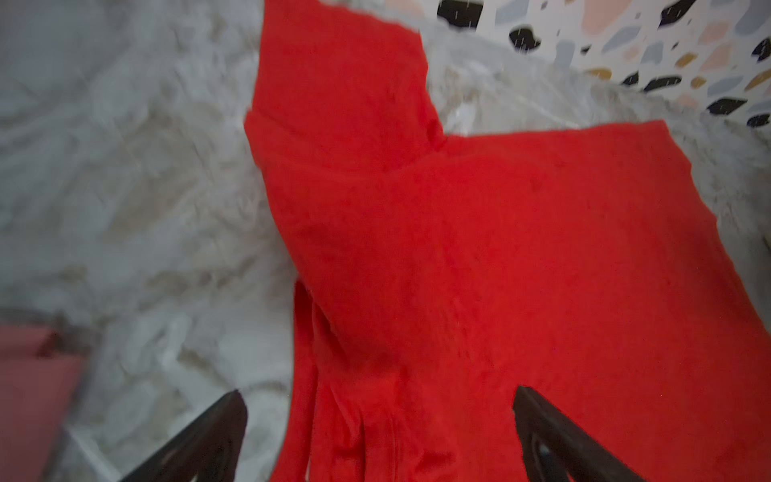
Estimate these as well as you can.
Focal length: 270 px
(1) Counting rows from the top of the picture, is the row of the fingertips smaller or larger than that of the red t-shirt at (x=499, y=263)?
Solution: The row number is larger for the fingertips.
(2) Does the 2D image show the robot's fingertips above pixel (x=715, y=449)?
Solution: Yes.
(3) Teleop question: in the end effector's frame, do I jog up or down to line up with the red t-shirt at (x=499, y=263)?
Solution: The gripper should go down.
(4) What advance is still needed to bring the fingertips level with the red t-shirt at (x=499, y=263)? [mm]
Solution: 153 mm.
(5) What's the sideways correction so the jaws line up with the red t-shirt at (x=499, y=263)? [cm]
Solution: 11 cm right, roughly.
